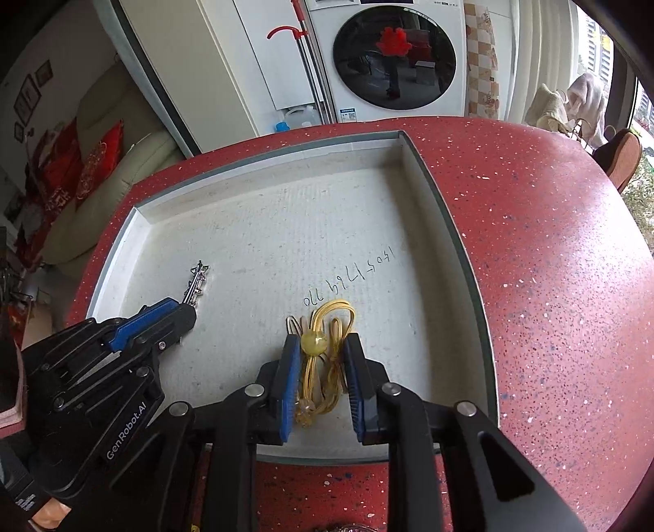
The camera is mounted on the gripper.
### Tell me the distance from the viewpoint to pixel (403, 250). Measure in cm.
About 15.4 centimetres.

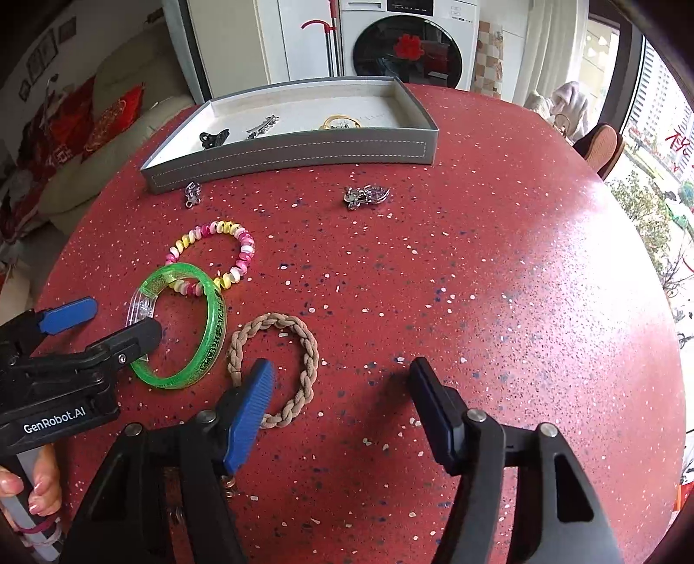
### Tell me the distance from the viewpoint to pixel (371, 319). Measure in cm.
About 14.2 centimetres.

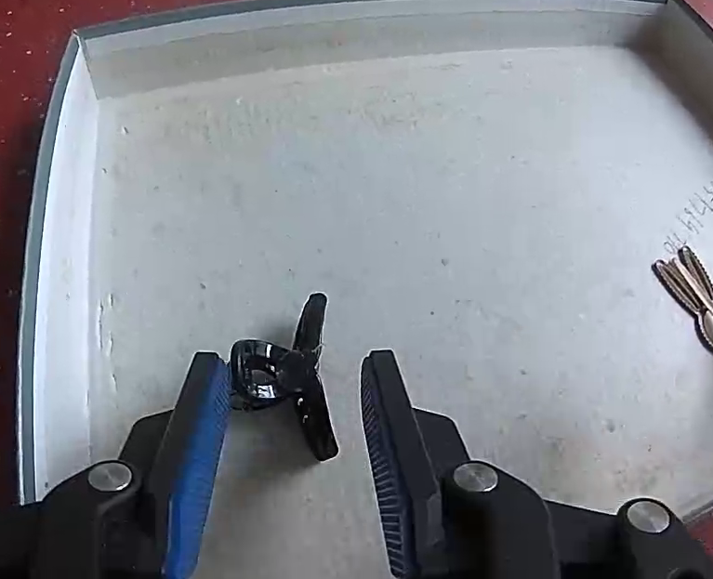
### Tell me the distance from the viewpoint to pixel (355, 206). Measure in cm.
About 19.3 centimetres.

